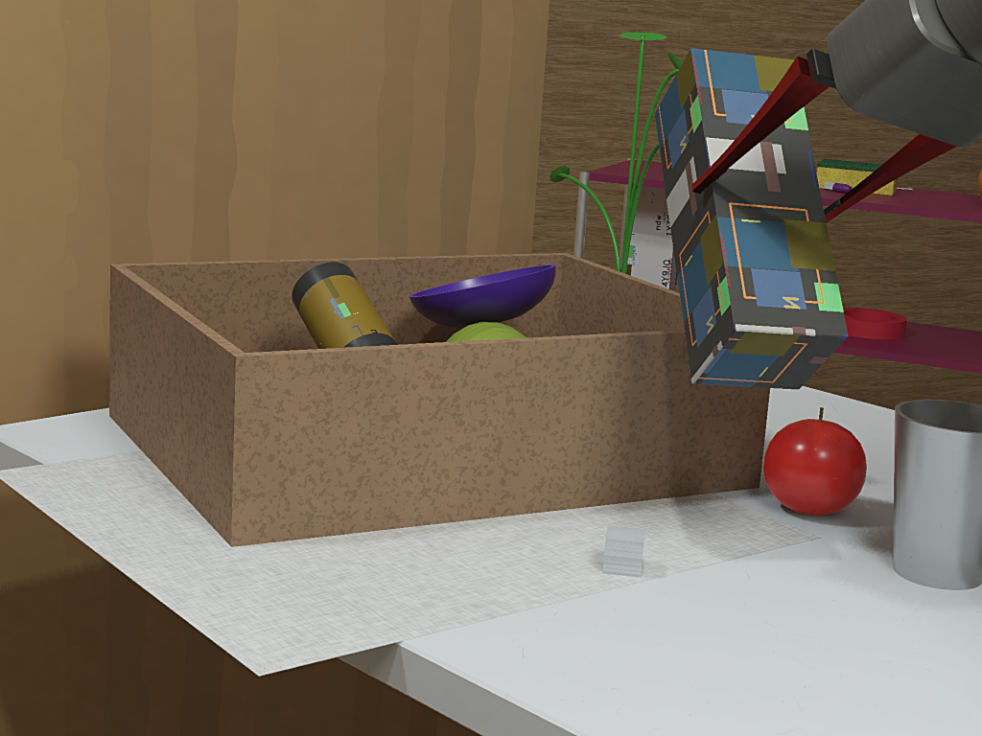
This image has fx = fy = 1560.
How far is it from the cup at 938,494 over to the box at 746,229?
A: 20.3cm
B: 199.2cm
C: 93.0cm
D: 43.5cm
A: 20.3cm
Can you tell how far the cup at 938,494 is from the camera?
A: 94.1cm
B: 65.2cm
A: 94.1cm
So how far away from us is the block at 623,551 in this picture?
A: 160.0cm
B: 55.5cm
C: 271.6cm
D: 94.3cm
D: 94.3cm
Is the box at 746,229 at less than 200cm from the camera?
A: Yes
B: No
A: Yes
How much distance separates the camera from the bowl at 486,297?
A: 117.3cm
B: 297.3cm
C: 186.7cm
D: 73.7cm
A: 117.3cm
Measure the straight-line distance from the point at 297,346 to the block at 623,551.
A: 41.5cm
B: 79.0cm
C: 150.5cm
A: 41.5cm
